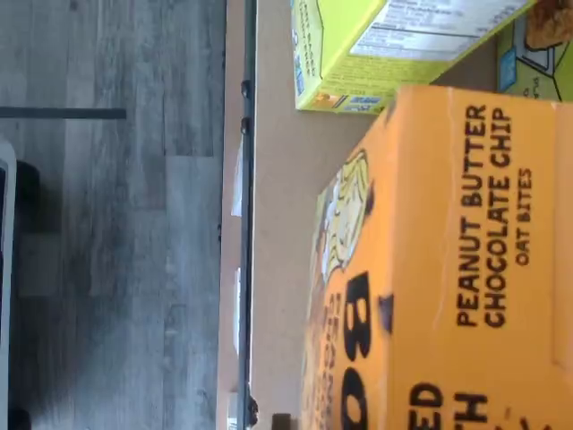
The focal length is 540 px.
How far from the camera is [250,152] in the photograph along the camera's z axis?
0.904ft

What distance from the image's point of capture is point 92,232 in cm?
93.8

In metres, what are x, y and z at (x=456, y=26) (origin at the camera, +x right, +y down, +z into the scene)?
(0.052, -0.064, 0.175)

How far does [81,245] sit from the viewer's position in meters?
0.93

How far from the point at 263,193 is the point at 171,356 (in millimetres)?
741

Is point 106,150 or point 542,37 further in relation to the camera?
point 106,150

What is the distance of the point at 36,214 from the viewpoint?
3.051 ft

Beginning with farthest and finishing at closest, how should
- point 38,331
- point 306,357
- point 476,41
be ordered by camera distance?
point 38,331, point 306,357, point 476,41

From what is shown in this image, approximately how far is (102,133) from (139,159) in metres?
0.08

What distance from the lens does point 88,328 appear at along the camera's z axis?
919 mm

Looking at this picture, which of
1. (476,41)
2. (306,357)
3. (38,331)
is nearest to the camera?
(476,41)

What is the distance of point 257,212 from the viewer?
0.26 m

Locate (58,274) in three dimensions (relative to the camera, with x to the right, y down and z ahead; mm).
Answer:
(-400, 84, 923)

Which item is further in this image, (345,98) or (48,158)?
(48,158)

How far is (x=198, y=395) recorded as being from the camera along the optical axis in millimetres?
927

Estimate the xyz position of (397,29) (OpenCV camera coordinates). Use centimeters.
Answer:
(3.4, -6.3, 17.5)

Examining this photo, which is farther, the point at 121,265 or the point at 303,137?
the point at 121,265

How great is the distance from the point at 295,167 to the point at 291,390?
10.4cm

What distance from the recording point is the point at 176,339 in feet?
3.06

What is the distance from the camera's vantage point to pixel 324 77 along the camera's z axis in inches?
8.52

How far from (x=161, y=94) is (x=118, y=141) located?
0.11m

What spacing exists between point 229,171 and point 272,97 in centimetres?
65.1

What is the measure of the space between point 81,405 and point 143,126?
0.49 meters
